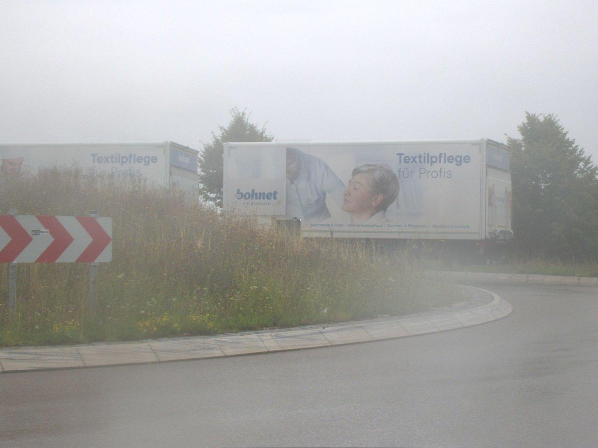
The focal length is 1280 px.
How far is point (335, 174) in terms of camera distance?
33.6m

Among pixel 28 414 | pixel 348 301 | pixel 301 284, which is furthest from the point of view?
pixel 301 284

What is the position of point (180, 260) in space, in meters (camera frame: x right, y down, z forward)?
(-1.30, 0.40, 14.05)

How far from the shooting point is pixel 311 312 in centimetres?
1509

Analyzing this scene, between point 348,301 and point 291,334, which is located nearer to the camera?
point 291,334

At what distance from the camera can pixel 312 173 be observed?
33.9 metres

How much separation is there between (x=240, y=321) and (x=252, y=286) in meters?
0.72

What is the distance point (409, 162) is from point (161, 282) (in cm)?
1737

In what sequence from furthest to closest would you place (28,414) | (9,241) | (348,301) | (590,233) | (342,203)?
1. (590,233)
2. (342,203)
3. (348,301)
4. (9,241)
5. (28,414)

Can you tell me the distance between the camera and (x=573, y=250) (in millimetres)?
44583

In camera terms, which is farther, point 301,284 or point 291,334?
point 301,284

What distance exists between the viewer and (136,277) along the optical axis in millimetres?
13997

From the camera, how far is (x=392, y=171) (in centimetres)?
3297

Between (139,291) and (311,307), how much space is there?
2678 mm

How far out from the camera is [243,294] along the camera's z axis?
48.0 ft

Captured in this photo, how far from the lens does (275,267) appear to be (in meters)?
17.1

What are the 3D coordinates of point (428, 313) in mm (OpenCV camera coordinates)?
(1767, 1205, 17435)

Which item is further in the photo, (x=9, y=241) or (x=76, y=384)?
(x=9, y=241)

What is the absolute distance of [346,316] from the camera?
15.4 metres

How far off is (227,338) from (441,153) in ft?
63.6

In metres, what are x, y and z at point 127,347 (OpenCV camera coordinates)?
(-1.86, 1.33, 13.93)

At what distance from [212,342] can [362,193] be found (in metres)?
20.1

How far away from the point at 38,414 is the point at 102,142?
89.5 ft
